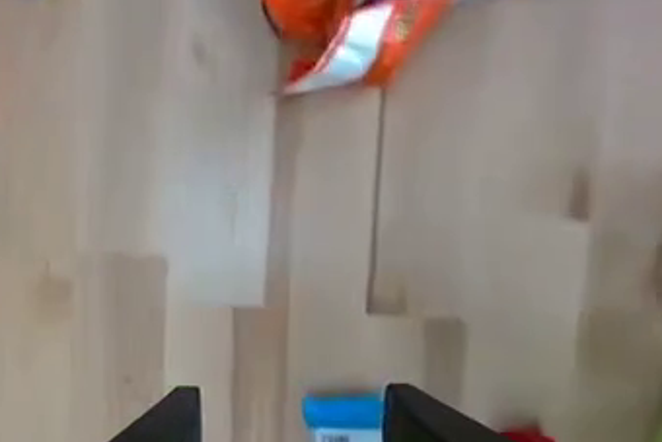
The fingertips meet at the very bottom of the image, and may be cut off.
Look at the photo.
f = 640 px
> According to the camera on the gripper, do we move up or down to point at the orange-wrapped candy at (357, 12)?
up
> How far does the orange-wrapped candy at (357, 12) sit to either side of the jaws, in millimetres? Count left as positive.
-29
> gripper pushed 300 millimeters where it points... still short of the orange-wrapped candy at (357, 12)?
no
